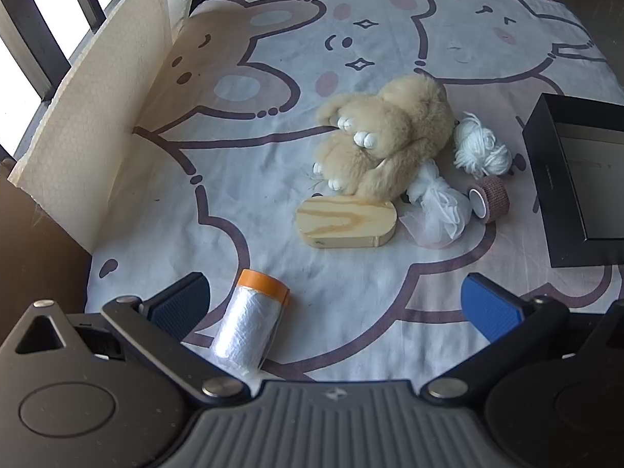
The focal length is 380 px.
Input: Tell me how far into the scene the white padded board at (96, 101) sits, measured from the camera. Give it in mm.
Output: 349 millimeters.
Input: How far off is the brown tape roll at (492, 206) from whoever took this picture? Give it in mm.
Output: 335 millimeters.
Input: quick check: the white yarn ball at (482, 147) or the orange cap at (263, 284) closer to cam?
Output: The orange cap.
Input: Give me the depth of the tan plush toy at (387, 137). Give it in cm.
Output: 34.1 centimeters.
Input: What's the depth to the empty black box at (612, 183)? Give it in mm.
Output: 381 millimeters.
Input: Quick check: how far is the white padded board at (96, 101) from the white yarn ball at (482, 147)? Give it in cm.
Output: 41.0 centimeters.
